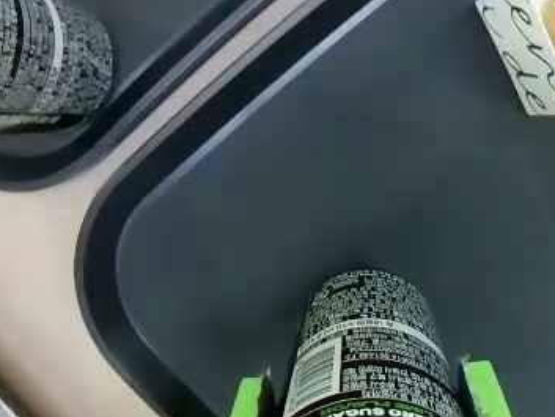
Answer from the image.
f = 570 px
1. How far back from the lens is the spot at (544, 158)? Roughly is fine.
Somewhere near 22 centimeters.
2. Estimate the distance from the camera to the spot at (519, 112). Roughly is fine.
About 21 centimeters.
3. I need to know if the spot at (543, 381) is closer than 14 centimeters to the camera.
No
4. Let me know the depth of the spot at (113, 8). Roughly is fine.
Its depth is about 22 centimeters.
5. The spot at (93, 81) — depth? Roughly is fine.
About 20 centimeters.
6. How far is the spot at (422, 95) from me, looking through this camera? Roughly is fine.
Around 22 centimeters.
